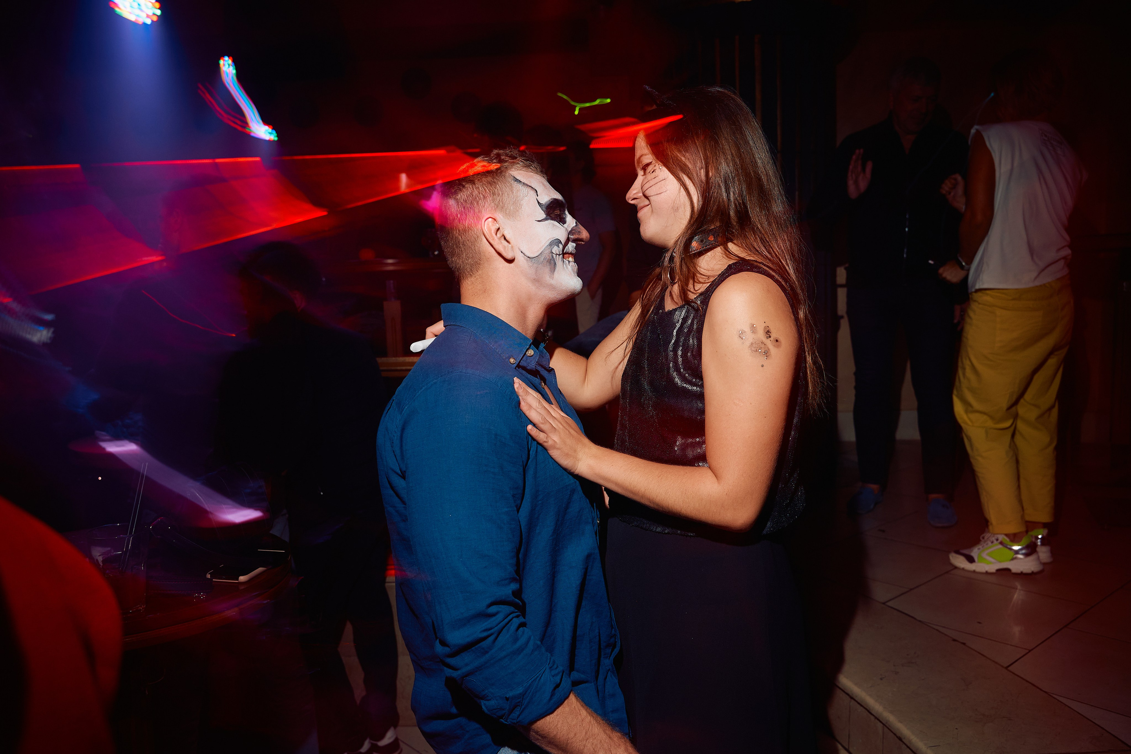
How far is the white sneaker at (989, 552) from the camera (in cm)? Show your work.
Edge pixels: (949, 555), (1039, 556)
Actual span across the view ≈ 29.8 cm
Apparent span = √((1039 − 949)² + (556 − 555)²) = 90 px
Focal length ≈ 880 px
Depth = focal length × actual span ÷ apparent span = 880 × 29.8 ÷ 90 = 291.4 cm
